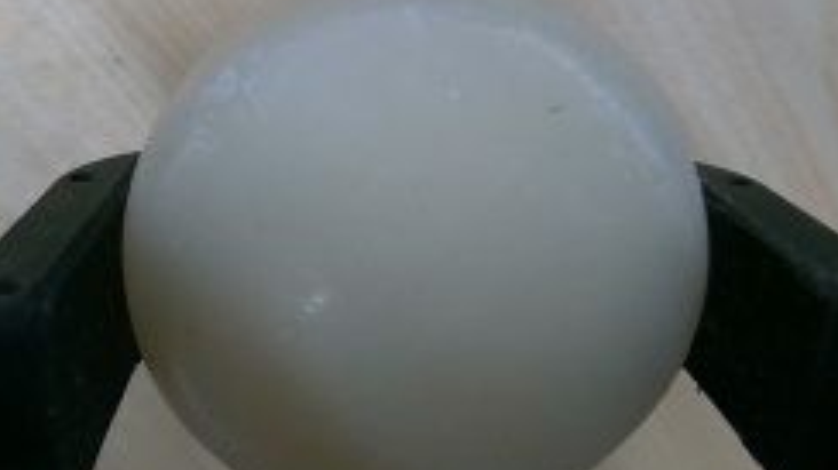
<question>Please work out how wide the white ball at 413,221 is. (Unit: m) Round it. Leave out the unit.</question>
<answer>0.06</answer>
